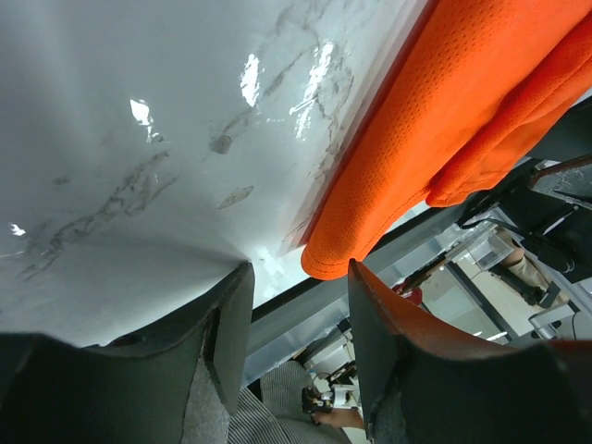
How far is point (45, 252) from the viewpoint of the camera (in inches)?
2.80

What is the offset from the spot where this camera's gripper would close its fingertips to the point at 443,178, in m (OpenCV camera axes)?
(0.076, -0.042, 0.040)

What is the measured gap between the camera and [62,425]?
3.8 cm

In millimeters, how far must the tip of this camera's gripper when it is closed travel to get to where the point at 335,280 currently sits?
158

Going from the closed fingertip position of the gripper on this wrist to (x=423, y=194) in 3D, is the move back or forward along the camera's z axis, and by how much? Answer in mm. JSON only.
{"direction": "forward", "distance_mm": 54}

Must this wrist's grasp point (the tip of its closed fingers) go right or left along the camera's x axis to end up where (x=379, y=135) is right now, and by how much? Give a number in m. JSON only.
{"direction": "right", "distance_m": 0.024}

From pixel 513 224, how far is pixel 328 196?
0.422m

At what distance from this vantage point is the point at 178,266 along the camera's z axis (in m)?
0.112

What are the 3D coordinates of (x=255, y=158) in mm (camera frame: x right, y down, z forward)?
(-11, -16, 89)

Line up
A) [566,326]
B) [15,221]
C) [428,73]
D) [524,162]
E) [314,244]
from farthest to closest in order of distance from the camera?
1. [566,326]
2. [524,162]
3. [314,244]
4. [428,73]
5. [15,221]

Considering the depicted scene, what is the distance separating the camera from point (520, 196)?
0.456m

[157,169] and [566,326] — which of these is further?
[566,326]

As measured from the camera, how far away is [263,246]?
0.143 meters

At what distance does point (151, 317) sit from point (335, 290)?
8.89 inches

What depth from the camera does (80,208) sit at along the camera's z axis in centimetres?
6.7

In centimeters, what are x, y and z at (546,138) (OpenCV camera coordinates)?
(18.3, -6.4, 26.9)

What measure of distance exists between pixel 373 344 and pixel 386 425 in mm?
19

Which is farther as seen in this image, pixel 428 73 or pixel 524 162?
pixel 524 162

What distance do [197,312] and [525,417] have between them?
0.246 ft

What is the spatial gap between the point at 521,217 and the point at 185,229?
0.478 metres

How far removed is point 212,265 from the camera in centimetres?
12.9

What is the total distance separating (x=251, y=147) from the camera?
84 millimetres

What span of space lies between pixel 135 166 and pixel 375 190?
0.254ft

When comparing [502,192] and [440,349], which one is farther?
[502,192]

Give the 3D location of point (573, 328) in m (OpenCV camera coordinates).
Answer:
(0.698, 0.271, 0.921)

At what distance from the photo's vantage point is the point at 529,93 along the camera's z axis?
15.4 centimetres

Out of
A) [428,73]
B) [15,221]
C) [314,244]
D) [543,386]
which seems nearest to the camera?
[543,386]
